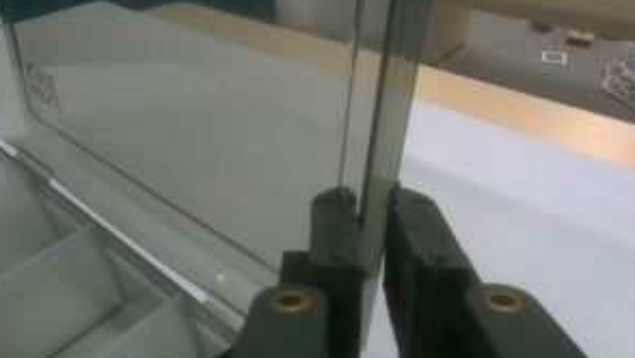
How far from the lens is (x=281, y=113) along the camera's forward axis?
0.10 m

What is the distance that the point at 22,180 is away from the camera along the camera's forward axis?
182 mm

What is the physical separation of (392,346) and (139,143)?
0.11 m

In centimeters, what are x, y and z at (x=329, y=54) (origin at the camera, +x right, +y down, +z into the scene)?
(0.2, -2.4, 9.1)

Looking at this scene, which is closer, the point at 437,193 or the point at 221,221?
the point at 221,221

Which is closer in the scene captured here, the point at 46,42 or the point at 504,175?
the point at 46,42

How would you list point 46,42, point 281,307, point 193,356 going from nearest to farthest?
1. point 281,307
2. point 193,356
3. point 46,42

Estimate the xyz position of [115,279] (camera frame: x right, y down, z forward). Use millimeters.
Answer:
(-74, 37, 171)

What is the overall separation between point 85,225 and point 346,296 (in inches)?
5.10

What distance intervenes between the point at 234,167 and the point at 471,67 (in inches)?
74.82

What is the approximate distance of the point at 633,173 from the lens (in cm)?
24.1

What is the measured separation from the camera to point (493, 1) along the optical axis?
1418 mm

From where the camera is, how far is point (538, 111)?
0.34m

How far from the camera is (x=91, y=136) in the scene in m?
0.18

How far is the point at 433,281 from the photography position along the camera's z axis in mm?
72

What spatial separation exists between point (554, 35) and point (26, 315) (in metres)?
2.38

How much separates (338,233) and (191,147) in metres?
0.07

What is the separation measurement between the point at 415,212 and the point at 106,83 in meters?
0.13

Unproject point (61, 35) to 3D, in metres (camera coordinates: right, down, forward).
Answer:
(-0.096, -0.054, 0.179)

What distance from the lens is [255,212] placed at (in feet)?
0.42

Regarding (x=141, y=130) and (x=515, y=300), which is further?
(x=141, y=130)

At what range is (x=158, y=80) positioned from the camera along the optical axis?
0.14 metres

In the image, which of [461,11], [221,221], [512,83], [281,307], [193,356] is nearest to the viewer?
[281,307]
